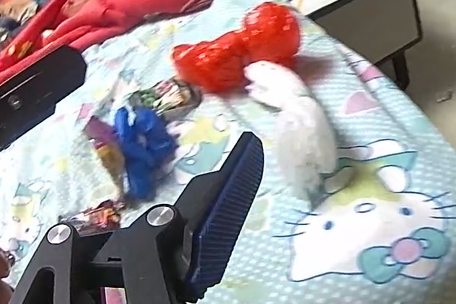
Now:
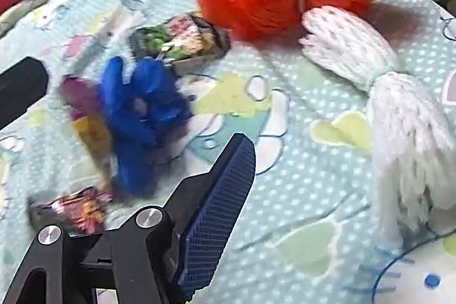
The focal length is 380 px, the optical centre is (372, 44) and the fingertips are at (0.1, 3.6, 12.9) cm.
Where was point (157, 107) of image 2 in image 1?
[153, 140]
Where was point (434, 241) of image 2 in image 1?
[327, 198]
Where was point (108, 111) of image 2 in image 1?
[121, 139]
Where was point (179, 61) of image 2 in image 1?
[167, 111]
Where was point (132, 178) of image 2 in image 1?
[140, 187]
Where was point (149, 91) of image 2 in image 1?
[147, 129]
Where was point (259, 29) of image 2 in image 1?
[220, 83]
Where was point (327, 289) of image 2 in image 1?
[263, 238]
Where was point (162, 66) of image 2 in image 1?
[155, 115]
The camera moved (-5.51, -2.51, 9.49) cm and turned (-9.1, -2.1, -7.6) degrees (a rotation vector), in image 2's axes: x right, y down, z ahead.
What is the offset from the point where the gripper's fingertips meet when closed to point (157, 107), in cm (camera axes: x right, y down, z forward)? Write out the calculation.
In image 1: (153, 140)
Lens distortion: too large to triangulate
Depth by eye ≈ 19.9 cm
Right of the camera ≈ -12.9 cm
Down from the camera ≈ 3.7 cm
Offset = (right, down, depth) - fingertips = (-12.9, 3.7, 19.9) - (0.1, 3.6, 12.9) = (-13.0, 0.1, 7.0) cm
Is that point where the fingertips would close? no
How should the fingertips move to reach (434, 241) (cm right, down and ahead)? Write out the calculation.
In image 1: (327, 198)
Lens distortion: large, but it mostly cancels out here
With the camera's turn undone = (327, 198) rotated by (9.1, 2.1, 7.6) degrees = (328, 125)
Disparity in y = 125 - 241 = -116 px
Pixels from centre = 125 - 44 = 81 px
Depth = (focal length × move down - pixels from centre × move ahead) / disparity = (380 × (-2.51) - 81 × 9.49) / (-116) = (-953.8 - 768.69) / (-116) = -1722.49 / (-116) = 14.8 cm
Right of the camera ≈ 2.7 cm
Down from the camera ≈ 8.6 cm
Offset = (right, down, depth) - fingertips = (2.7, 8.6, 14.8) - (0.1, 3.6, 12.9) = (2.6, 5.0, 1.9) cm
Is that point where the fingertips would close? no
